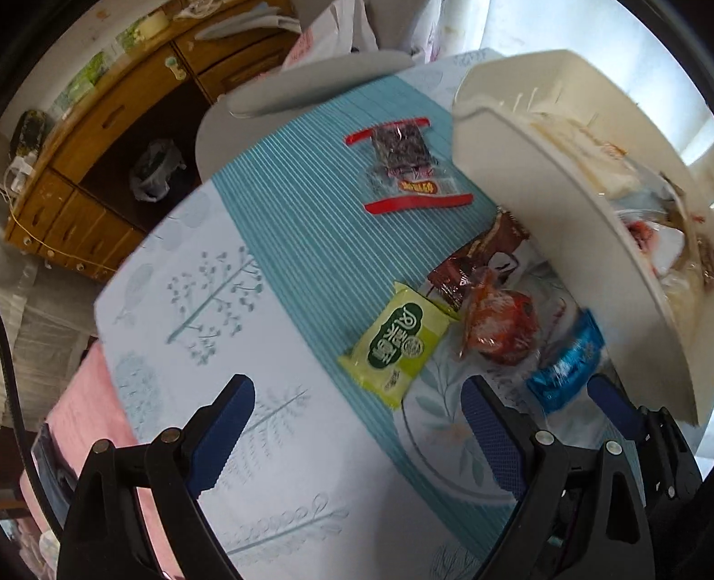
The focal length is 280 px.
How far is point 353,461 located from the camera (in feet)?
0.54

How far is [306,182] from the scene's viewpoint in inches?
8.71

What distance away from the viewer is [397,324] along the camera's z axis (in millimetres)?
167

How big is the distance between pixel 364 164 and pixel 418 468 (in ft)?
0.78

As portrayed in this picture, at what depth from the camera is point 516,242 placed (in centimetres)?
17.1

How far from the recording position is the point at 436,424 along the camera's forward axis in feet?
0.54

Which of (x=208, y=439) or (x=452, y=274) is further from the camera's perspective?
(x=452, y=274)

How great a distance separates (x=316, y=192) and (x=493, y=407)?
19.7 cm

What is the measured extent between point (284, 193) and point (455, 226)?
14.1cm

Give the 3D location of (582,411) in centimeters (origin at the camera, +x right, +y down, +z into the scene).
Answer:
(18.1, 9.4, 15.1)

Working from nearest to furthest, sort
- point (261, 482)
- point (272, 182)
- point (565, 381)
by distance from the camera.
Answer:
point (565, 381)
point (261, 482)
point (272, 182)

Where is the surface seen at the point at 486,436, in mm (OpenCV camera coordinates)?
(48, 53, 85)

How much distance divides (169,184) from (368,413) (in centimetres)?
126.5

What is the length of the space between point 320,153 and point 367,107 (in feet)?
0.26

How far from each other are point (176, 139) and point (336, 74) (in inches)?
46.65

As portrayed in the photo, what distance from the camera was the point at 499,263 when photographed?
0.558ft

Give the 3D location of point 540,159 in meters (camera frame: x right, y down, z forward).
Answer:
(0.105, -0.076, 0.122)

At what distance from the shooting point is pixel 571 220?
0.426 ft

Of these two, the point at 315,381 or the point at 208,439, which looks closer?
the point at 208,439

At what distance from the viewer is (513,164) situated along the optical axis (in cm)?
14.6

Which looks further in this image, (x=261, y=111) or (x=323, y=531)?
(x=261, y=111)

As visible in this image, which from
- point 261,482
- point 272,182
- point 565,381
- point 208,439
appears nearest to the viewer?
point 208,439

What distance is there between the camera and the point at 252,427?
6.90 inches
